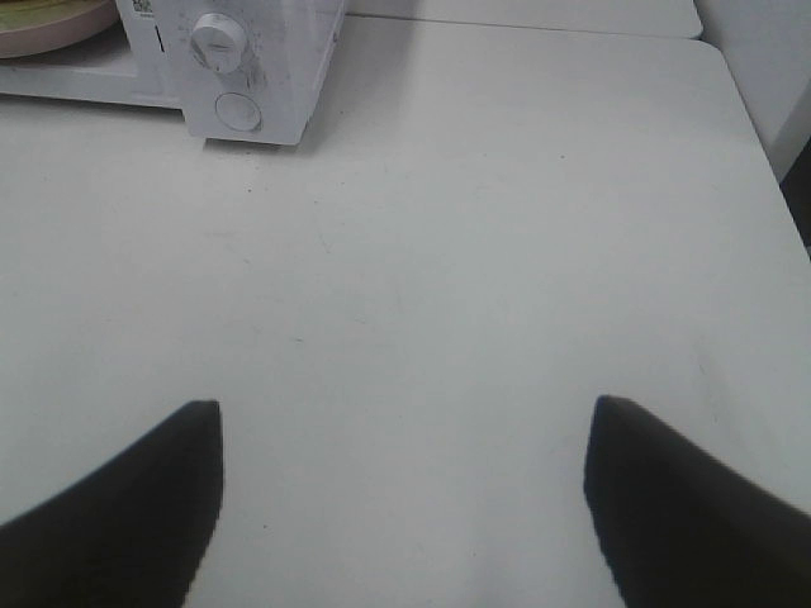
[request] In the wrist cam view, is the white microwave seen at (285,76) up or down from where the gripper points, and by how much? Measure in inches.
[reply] 1.8 inches up
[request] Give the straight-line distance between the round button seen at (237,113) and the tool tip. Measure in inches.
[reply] About 17.2 inches
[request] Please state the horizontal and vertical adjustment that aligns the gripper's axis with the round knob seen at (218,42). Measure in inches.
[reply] 4.8 inches left; 2.7 inches up
